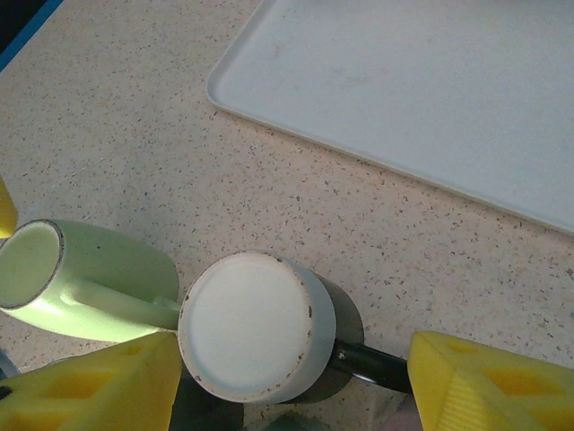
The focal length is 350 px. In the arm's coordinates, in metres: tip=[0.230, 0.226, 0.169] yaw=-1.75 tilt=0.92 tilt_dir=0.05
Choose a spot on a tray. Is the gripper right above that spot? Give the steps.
Tray: pixel (449, 93)
Going straight down, the gripper lands at: (345, 362)
Gap right in the picture ≈ 0.091 m
Gap up in the picture ≈ 0.200 m
Picture right, in the arm's axes = (cos(yaw), sin(yaw)) = (cos(-1.75), sin(-1.75)) = (-0.178, -0.984)
Picture up, in the arm's axes = (-sin(yaw), cos(yaw)) = (0.984, -0.178)
Move = gap right * picture right + gap up * picture up = 0.091 * (-0.178, -0.984) + 0.200 * (0.984, -0.178) = (0.181, -0.125) m
Target = tip + move = (0.230, 0.226) + (0.181, -0.125) = (0.411, 0.101) m
Length of the move = sqrt(0.181^2 + (-0.125)^2) = 0.220 m
Lined up (within 0.02 m)? 0.220 >= 0.02, so no
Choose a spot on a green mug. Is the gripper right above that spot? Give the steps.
Green mug: pixel (82, 280)
Going straight down, the gripper lands at: (345, 362)
Gap right in the picture ≈ -0.145 m
Gap up in the picture ≈ 0.045 m
Picture right, in the arm's axes = (cos(yaw), sin(yaw)) = (cos(-1.75), sin(-1.75)) = (-0.178, -0.984)
Picture up, in the arm's axes = (-sin(yaw), cos(yaw)) = (0.984, -0.178)
Move = gap right * picture right + gap up * picture up = -0.145 * (-0.178, -0.984) + 0.045 * (0.984, -0.178) = (0.070, 0.135) m
Target = tip + move = (0.230, 0.226) + (0.070, 0.135) = (0.300, 0.361) m
Length of the move = sqrt(0.070^2 + 0.135^2) = 0.152 m
Lined up (within 0.02 m)? 0.152 >= 0.02, so no
